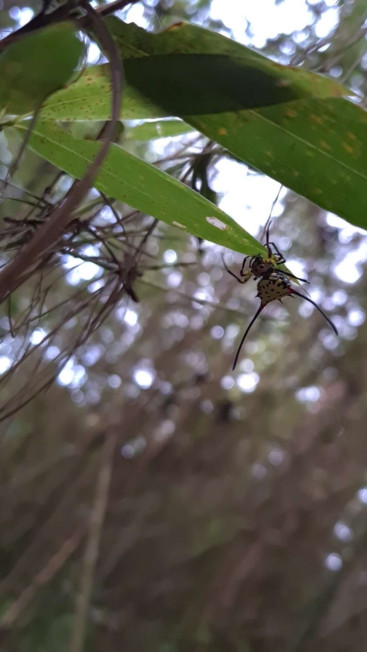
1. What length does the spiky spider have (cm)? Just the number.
3.8
